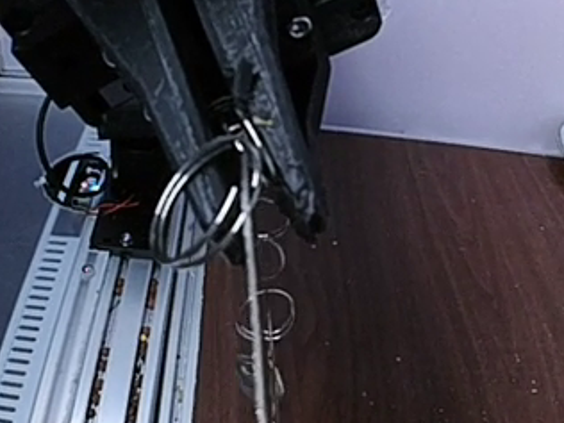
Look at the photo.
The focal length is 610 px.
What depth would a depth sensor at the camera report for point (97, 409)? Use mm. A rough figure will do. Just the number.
418
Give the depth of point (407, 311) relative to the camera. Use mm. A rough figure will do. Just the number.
533
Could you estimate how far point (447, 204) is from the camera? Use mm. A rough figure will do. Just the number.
656
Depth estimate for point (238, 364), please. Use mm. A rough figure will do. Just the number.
468
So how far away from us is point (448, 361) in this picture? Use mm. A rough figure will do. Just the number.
495
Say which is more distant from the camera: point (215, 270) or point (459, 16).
point (459, 16)
